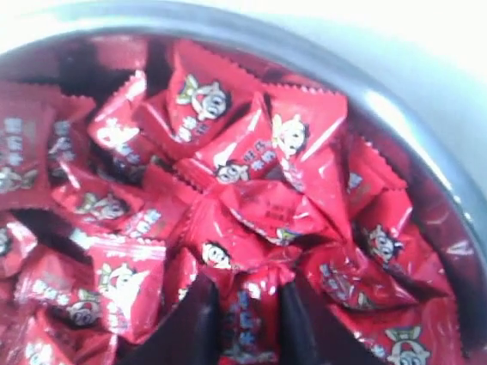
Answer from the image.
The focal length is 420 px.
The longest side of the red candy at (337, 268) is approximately 30 mm.
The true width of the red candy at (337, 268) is 19 mm.
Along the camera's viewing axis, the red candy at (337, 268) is 139 mm out.
